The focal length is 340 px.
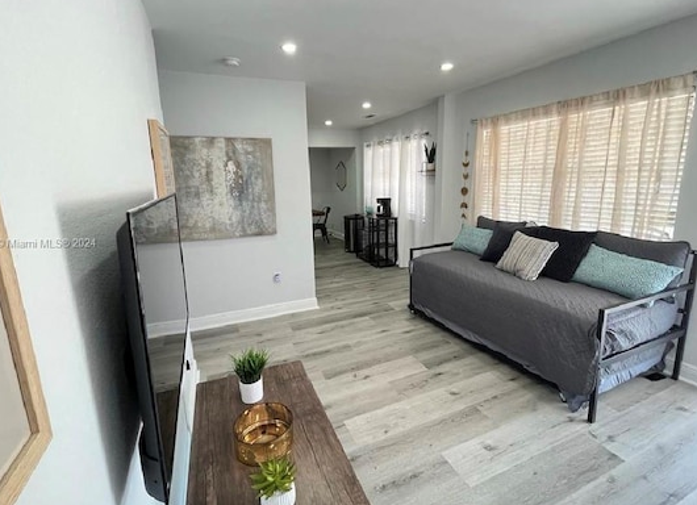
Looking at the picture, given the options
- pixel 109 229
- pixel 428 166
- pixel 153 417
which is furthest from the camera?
pixel 428 166

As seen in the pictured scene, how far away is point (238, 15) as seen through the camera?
2034mm

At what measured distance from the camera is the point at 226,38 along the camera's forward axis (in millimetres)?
2351

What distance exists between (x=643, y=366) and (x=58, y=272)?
309 centimetres

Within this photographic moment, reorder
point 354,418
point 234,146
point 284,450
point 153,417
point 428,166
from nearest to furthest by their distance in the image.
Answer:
point 153,417
point 284,450
point 354,418
point 234,146
point 428,166

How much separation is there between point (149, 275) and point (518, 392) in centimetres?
235

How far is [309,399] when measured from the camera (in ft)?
4.70

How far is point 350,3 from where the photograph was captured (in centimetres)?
191

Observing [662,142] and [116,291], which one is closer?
[116,291]

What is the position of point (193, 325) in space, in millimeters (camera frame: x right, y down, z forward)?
(-1515, 711, 3406)

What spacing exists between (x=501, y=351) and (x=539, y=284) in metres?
0.59

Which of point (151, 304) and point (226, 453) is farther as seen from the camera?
point (226, 453)

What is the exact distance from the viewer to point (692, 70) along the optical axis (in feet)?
7.04

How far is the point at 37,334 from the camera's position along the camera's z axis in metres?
0.52

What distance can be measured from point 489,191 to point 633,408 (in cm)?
233

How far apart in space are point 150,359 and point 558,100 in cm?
356

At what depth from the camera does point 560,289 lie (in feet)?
7.91

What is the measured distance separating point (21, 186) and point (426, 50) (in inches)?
111

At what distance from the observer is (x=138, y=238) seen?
29.9 inches

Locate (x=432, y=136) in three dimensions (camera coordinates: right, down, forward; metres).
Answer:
(1.17, -1.63, 4.66)

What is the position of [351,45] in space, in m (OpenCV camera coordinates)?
(0.03, -1.56, 2.51)

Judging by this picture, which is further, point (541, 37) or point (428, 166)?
point (428, 166)

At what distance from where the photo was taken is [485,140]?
3709mm
